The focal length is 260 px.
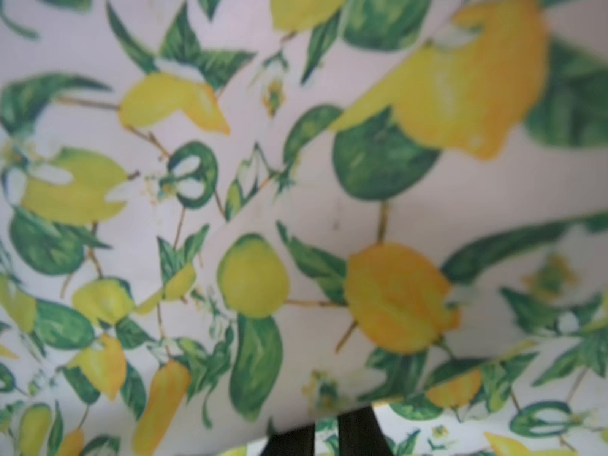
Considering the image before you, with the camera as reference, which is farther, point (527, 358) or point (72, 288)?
point (72, 288)

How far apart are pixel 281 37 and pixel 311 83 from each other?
0.02 m

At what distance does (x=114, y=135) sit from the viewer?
0.336 feet

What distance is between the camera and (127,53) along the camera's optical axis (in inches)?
3.71

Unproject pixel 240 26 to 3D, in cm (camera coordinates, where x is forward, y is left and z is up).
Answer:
(8.4, 2.0, 6.1)

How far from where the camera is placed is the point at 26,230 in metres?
0.11

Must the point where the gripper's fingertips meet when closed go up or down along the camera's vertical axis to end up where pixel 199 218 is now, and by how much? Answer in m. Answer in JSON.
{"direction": "up", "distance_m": 0.053}

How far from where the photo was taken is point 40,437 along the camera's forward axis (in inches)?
5.25

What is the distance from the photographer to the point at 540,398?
9.5cm

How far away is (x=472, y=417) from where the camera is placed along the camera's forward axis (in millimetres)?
104

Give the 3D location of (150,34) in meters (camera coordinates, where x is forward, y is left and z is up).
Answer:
(0.091, 0.051, 0.061)

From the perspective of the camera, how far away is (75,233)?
0.11 metres

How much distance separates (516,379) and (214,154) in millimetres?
144

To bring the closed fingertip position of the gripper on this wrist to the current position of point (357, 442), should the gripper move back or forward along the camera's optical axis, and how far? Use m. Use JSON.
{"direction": "back", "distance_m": 0.036}

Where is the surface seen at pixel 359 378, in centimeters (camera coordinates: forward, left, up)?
(10.3, -2.3, -5.7)

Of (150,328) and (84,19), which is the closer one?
(84,19)

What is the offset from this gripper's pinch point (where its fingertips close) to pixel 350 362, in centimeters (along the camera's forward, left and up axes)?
(0.8, -1.1, -0.1)

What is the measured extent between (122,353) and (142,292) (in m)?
0.03

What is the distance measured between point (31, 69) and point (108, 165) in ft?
0.11

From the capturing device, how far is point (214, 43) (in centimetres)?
8.7

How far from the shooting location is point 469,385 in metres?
0.10

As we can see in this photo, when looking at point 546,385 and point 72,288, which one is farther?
point 72,288

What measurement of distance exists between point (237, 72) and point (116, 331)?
0.11 meters

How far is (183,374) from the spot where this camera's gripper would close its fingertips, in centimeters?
6.7

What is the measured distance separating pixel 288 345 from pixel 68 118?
0.384 ft
